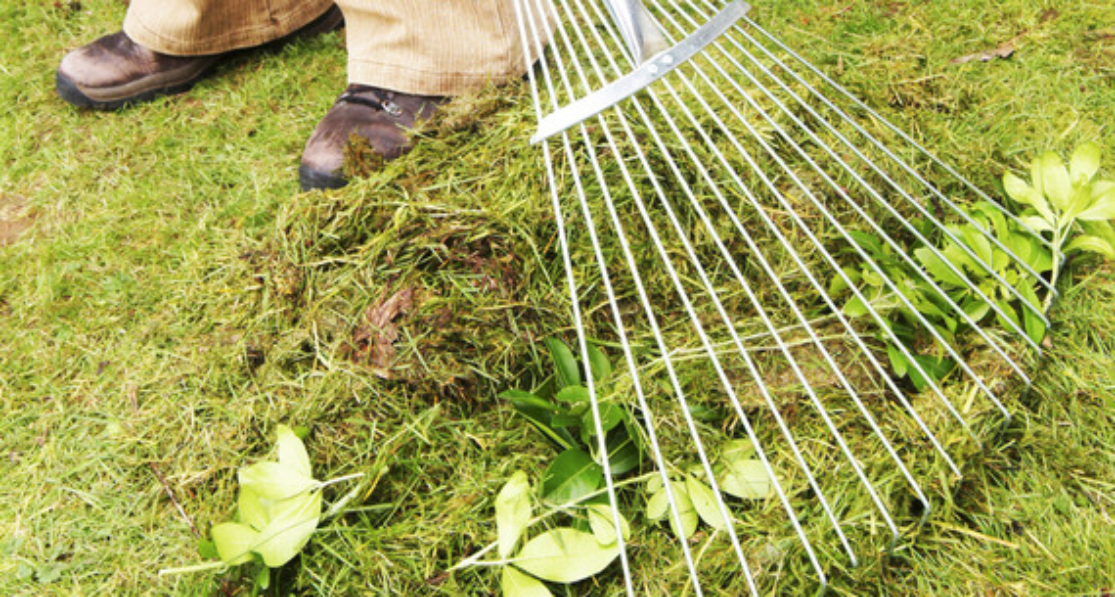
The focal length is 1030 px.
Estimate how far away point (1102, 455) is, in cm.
85.3
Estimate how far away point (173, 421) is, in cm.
92.2
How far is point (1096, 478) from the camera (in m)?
0.84
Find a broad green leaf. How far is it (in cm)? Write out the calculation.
Location: (566, 556)
Edges: (515, 558), (619, 554)
Span in the image = √((619 − 515)² + (558 − 554)²) = 104 px
Real span ≈ 8.0 cm
Depth = focal length × real span ÷ span in the image = 1030 × 8.0 ÷ 104 = 79.2 cm
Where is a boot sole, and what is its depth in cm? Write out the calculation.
Location: (122, 102)
Edges: (59, 96), (208, 73)
Span in the image = √((208 − 59)² + (96 − 73)²) = 151 px
Real span ≈ 18.5 cm
Depth = focal length × real span ÷ span in the image = 1030 × 18.5 ÷ 151 = 126.2 cm
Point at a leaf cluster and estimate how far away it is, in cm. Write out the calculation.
Location: (581, 419)
Edges: (554, 339), (601, 482)
Span in the image = √((601 − 554)² + (482 − 339)²) = 151 px
Real span ≈ 12.6 cm
Depth = focal length × real span ÷ span in the image = 1030 × 12.6 ÷ 151 = 85.9 cm
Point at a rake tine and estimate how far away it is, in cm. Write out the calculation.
Location: (894, 186)
Edges: (671, 2), (1047, 320)
Span in the image = √((1047 − 671)² + (320 − 2)²) = 492 px
Real span ≈ 40.8 cm
Depth = focal length × real span ÷ span in the image = 1030 × 40.8 ÷ 492 = 85.4 cm
